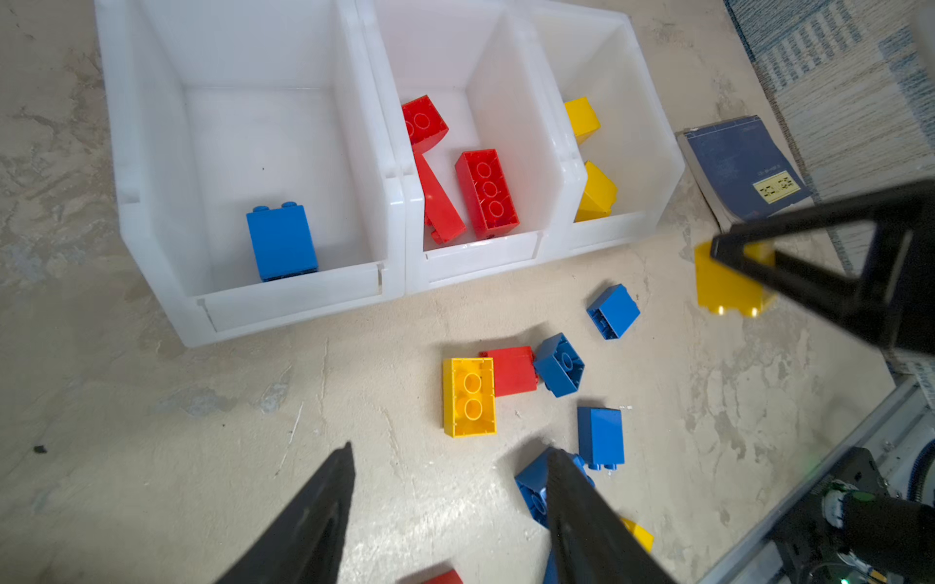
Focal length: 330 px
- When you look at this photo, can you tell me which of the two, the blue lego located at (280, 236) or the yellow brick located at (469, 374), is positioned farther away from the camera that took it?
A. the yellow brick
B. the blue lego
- A.
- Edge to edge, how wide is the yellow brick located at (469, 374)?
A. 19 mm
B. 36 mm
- B.
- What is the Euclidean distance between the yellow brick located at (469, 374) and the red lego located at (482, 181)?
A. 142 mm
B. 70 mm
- A.
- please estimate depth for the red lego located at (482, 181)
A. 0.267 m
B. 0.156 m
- A.
